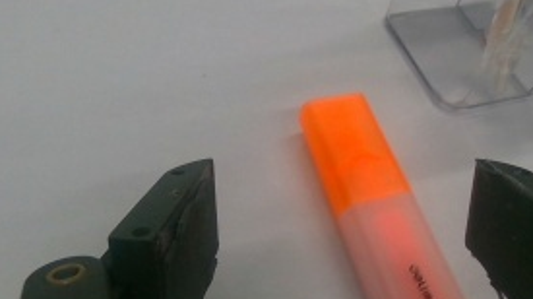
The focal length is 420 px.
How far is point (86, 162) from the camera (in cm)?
13.3
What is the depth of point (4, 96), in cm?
14.1
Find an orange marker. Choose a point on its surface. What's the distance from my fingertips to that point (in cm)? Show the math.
Where the fingertips would meet: at (338, 190), depth ≈ 11.2 cm
Orange marker: at (384, 241), depth ≈ 11.8 cm
Forward = object depth - fingertip depth = 11.8 - 11.2 = 0.6 cm
Right of the fingertips ≈ 1.4 cm
Down from the fingertips ≈ 1.5 cm
Distance = sqrt(forward^2 + right^2 + down^2) = sqrt(0.6^2 + 1.4^2 + 1.5^2) = 2.1 cm
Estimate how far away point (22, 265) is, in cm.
11.4
